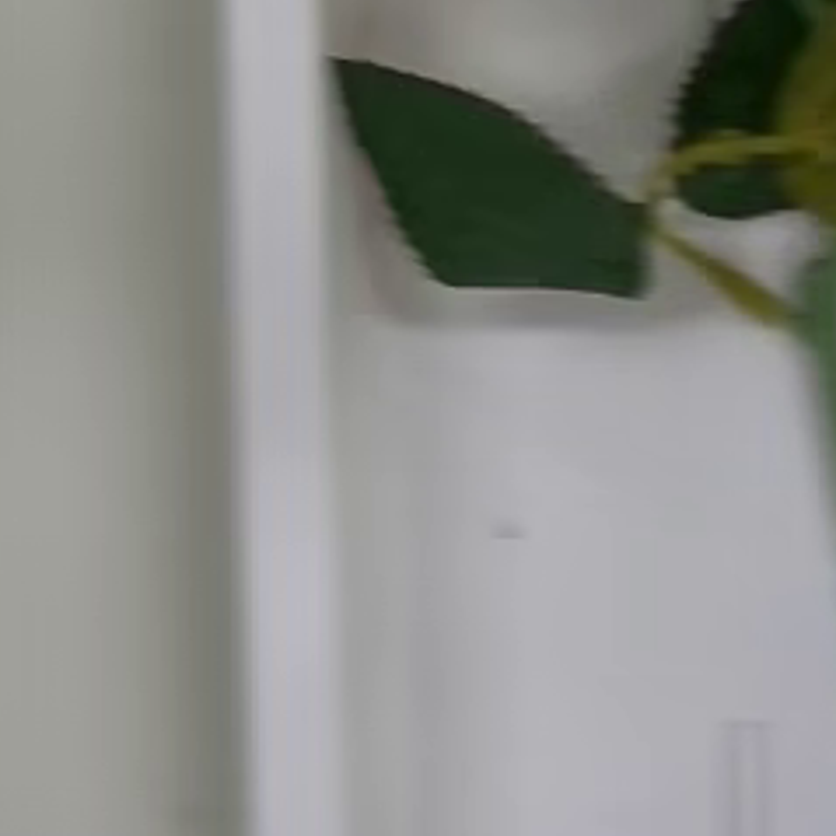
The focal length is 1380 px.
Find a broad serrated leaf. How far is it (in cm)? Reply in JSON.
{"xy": [473, 194], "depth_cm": 20.4}
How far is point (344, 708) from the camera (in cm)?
19.5
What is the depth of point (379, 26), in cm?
21.7
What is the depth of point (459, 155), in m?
0.203
